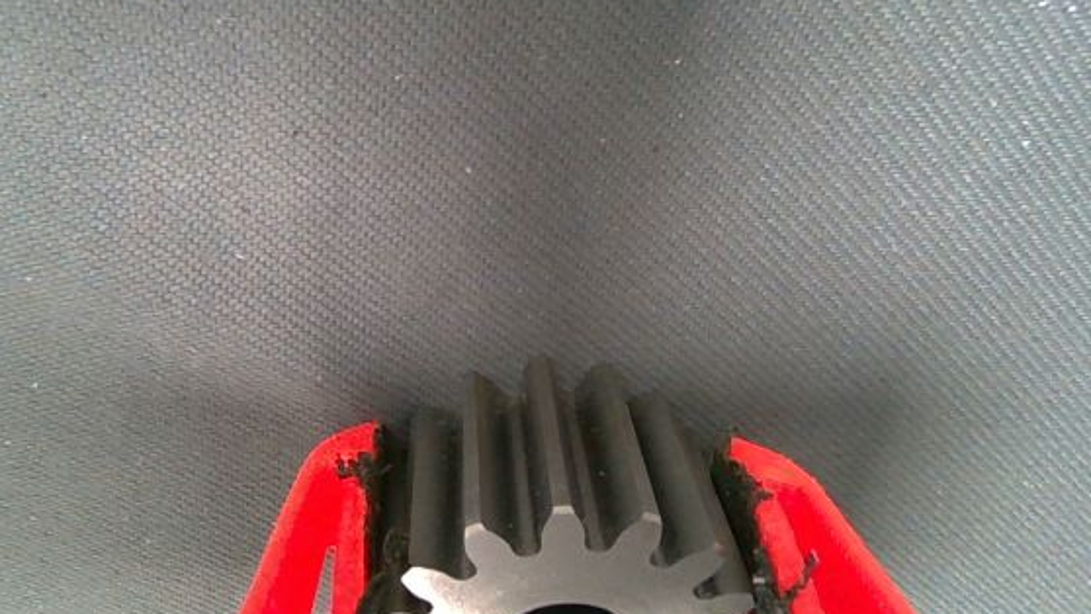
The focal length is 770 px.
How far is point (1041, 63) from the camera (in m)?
0.081
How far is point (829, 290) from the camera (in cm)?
9.3
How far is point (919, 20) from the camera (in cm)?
7.8
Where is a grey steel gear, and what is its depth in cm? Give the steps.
Pixel: (575, 571)
Endpoints: (409, 546), (734, 546)
Apparent size = 734 − 409 = 325 px
Real size ≈ 3.3 cm
Depth = focal length × real size ÷ apparent size = 770 × 3.3 ÷ 325 = 7.8 cm
